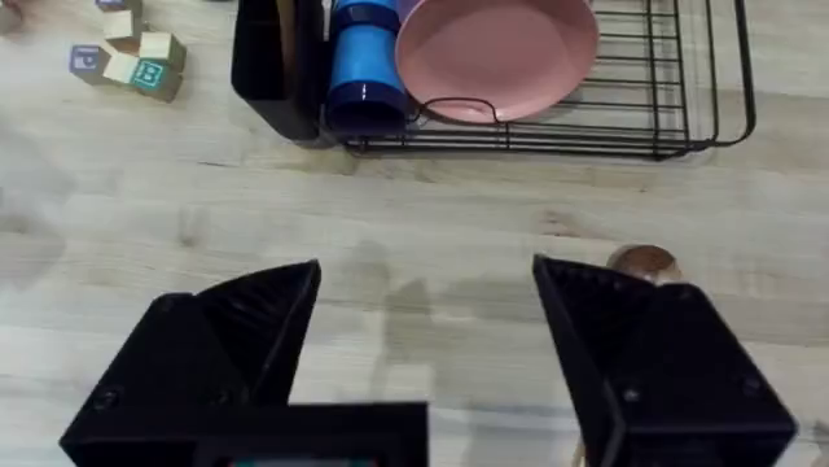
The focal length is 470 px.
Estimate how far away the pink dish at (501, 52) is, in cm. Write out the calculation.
Real span ≈ 17.4 cm
Edge pixels: (397, 61), (592, 61)
Span in the image = 592 - 397 = 195 px
Depth = focal length × real span / span in the image = 470 × 17.4 / 195 = 41.9 cm
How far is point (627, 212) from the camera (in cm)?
50.1
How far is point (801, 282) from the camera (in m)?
0.490
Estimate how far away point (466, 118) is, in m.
0.483
